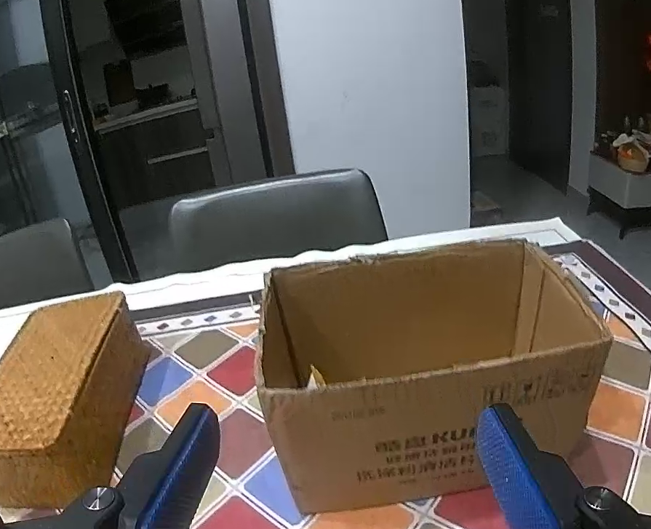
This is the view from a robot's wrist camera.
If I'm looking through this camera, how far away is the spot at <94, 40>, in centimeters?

around 292.2 centimeters

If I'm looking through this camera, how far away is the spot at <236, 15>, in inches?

around 50.2 inches

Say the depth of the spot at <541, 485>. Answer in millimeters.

around 75 millimeters

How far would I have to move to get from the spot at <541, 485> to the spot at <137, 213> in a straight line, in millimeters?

around 3574 millimeters

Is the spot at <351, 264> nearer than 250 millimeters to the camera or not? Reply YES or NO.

NO

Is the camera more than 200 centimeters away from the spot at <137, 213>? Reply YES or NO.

YES

